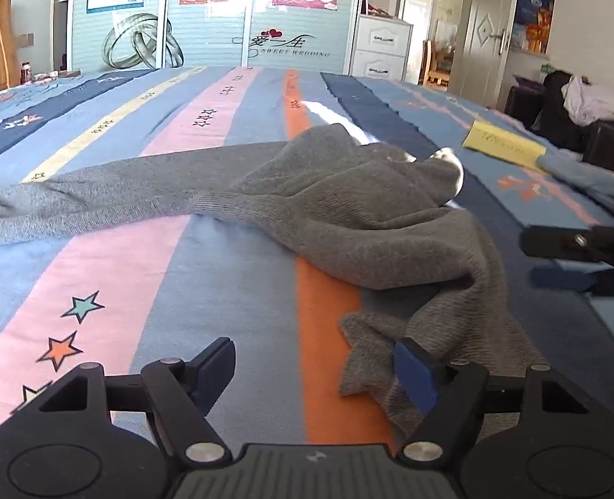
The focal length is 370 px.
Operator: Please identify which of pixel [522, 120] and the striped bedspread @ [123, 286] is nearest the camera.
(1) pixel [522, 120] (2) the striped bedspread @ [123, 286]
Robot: 2
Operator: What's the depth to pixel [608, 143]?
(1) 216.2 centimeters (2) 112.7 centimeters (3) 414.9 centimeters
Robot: 2
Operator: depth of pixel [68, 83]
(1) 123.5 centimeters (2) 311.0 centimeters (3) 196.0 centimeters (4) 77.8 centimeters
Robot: 1
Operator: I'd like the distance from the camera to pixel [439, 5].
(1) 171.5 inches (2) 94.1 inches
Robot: 1
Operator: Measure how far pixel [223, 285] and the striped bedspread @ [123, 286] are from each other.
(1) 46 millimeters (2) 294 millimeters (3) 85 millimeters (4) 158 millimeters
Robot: 3
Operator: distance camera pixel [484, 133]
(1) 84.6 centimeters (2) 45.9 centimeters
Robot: 1
